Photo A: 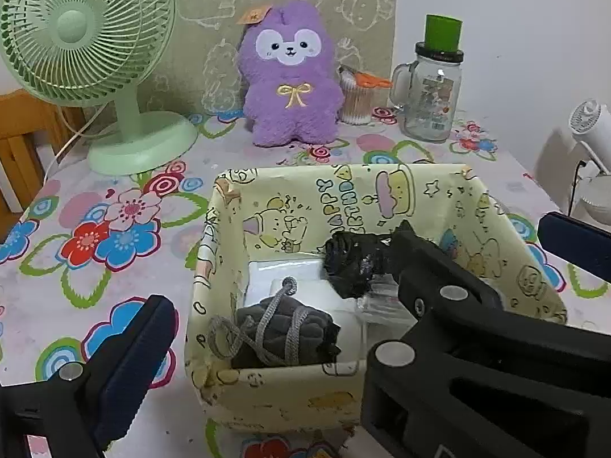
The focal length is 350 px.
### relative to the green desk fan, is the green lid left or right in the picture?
Right.

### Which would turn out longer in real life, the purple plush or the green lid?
The purple plush.

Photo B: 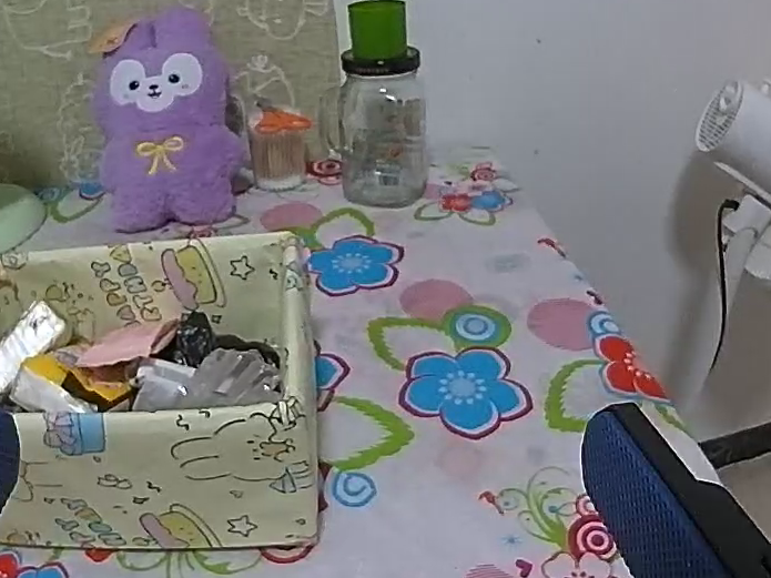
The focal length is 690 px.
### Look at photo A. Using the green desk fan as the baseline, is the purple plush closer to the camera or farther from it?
Farther.

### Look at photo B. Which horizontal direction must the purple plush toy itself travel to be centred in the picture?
Right.

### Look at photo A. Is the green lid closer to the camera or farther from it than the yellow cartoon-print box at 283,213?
Farther.

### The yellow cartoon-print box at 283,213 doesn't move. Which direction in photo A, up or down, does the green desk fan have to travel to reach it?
Down.

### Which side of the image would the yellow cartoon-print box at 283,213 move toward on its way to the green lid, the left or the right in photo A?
Right.

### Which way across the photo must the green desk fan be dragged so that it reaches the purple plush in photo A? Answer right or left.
Right.

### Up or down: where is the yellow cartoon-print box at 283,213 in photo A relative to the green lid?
Down.

